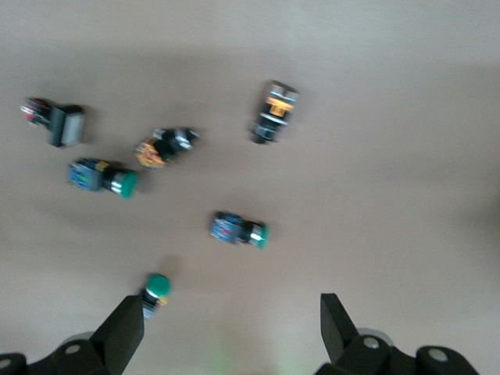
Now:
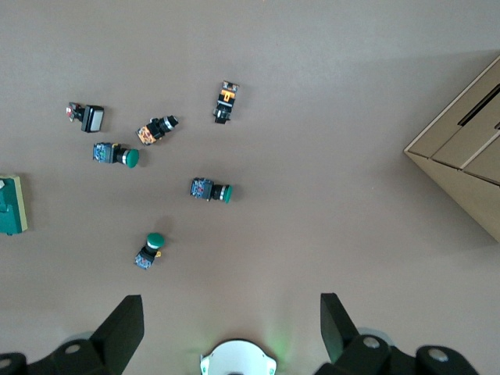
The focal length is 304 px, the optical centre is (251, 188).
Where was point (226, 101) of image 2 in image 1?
[273, 114]
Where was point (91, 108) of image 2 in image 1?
[64, 111]
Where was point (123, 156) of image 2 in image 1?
[114, 182]
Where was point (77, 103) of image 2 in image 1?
[40, 99]
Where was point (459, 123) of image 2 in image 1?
out of view
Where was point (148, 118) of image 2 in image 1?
[151, 127]
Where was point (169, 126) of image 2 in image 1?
[184, 144]
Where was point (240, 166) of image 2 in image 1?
[281, 198]
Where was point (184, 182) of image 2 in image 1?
[202, 216]
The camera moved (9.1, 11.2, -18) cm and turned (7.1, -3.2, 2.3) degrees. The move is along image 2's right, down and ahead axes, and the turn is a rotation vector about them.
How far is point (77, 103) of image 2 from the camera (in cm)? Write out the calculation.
In image 1: (40, 99)
Lens distortion: small
Corrected for the turn = (40, 99) rotated by (-7.1, 3.2, -2.3) degrees = (67, 149)
Disparity in y = 149 - 103 = 46 px
Pixels from centre = 149 - 188 = -39 px
Depth = (focal length * move down - pixels from centre * move ahead) / disparity = (304 * 11.2 - (-39) * (-18)) / 46 = (3404.8 - 702) / 46 = 2702.8 / 46 = 58.8 cm
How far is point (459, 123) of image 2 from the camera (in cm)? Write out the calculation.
In image 1: out of view, so can't triangulate
Depth by eye: about 50.1 cm
